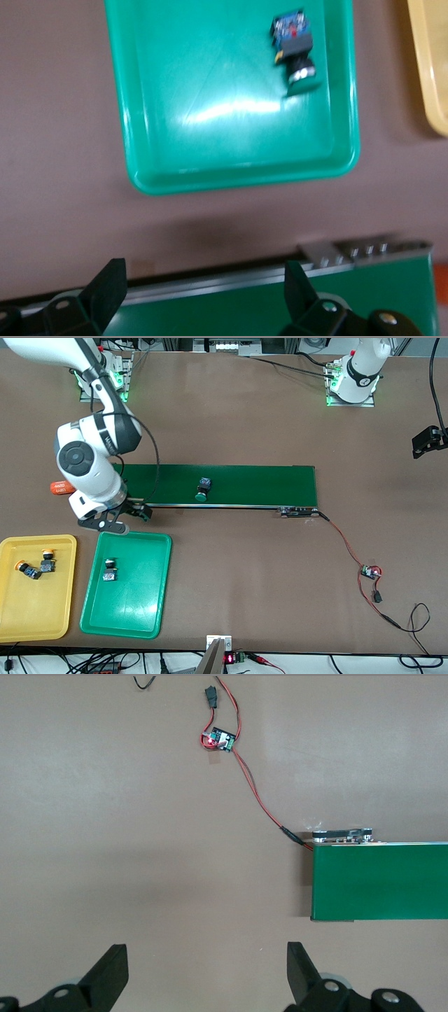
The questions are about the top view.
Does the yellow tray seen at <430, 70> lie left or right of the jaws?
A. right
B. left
A. right
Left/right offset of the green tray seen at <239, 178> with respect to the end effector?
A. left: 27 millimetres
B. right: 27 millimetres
B. right: 27 millimetres
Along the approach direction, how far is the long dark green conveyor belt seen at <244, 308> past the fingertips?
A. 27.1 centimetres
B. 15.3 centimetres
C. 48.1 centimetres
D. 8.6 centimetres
D. 8.6 centimetres
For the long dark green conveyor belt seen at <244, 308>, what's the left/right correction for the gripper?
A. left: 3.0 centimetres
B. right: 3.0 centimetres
B. right: 3.0 centimetres
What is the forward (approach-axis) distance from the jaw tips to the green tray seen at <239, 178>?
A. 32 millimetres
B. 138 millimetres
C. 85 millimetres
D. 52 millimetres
B. 138 millimetres
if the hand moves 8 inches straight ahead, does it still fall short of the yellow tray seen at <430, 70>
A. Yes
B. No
B. No
